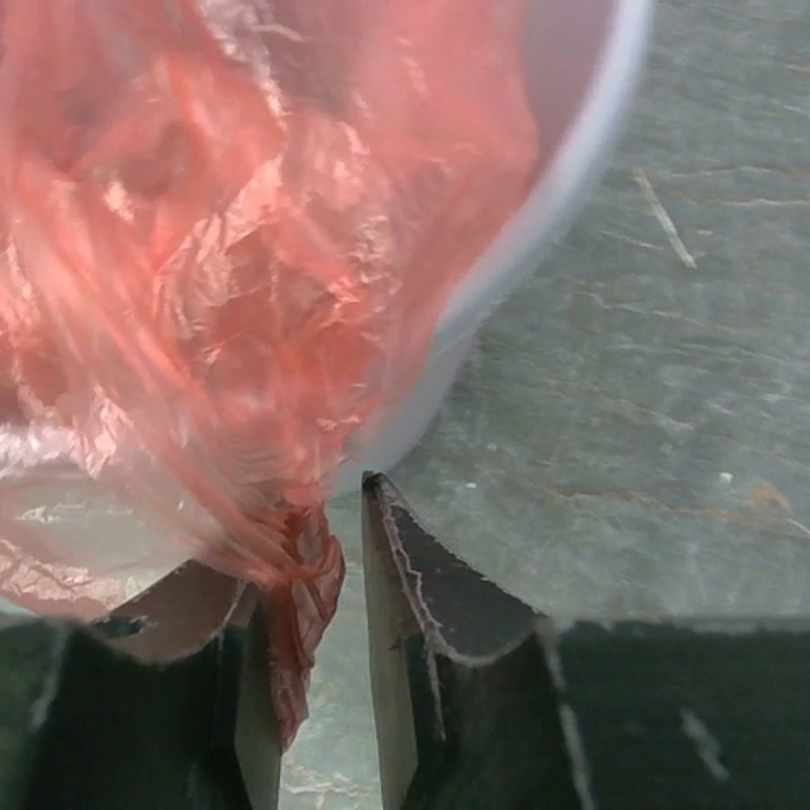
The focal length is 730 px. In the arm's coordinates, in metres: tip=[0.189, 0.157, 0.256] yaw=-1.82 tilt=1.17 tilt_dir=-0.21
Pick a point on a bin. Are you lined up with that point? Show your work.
Bin: pixel (569, 154)
Spot straight below the gripper: (327, 489)
Error right in the picture: about 0.050 m
Error up in the picture: about 0.061 m
Picture right, in the arm's axes = (cos(yaw), sin(yaw)) = (cos(-1.82), sin(-1.82)) = (-0.247, -0.969)
Picture up, in the arm's axes = (-sin(yaw), cos(yaw)) = (0.969, -0.247)
Move = error right * picture right + error up * picture up = 0.050 * (-0.247, -0.969) + 0.061 * (0.969, -0.247) = (0.047, -0.064) m
Goal = tip + move = (0.189, 0.157) + (0.047, -0.064) = (0.236, 0.093) m
Length of the move = sqrt(0.047^2 + (-0.064)^2) = 0.079 m
Lined up (within 0.02 m)? 0.079 >= 0.02, so no
